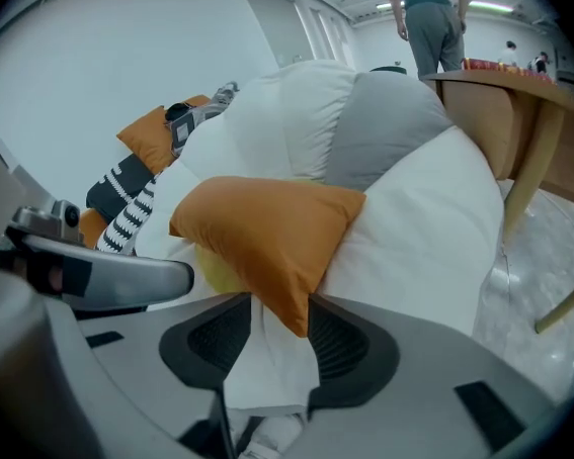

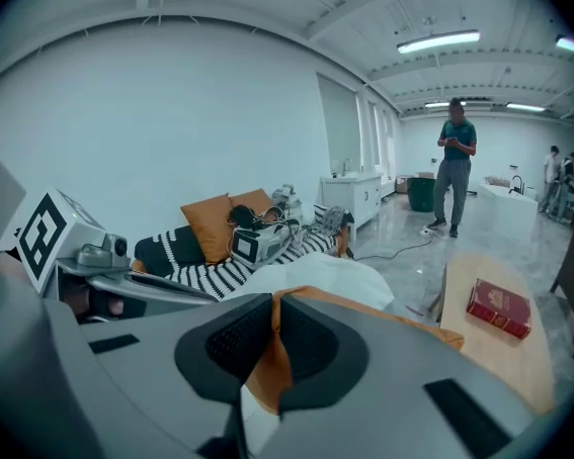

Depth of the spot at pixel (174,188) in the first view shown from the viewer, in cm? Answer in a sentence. I'd estimate 41.9 cm.
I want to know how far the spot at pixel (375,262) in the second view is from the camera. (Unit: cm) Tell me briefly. Somewhere near 143.3 cm.
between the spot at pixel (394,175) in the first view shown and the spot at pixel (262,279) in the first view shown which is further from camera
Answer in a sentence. That's the spot at pixel (394,175) in the first view shown.
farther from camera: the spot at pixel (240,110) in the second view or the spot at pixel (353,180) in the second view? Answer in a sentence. It's the spot at pixel (353,180) in the second view.
